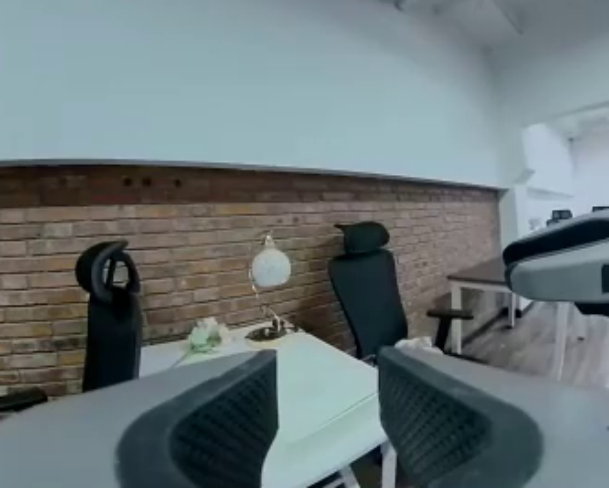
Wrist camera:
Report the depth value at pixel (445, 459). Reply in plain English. Looking through the camera, pixel (445, 459) is about 72 mm away.
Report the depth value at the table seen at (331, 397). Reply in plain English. Looking through the camera, the table seen at (331, 397) is about 602 mm away.
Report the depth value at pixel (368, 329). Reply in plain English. Looking through the camera, pixel (368, 329) is about 1196 mm away.
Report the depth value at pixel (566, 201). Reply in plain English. Looking through the camera, pixel (566, 201) is about 3961 mm away.
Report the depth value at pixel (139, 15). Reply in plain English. Looking through the camera, pixel (139, 15) is about 758 mm away.
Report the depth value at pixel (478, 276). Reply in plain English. Looking through the camera, pixel (478, 276) is about 1596 mm away.
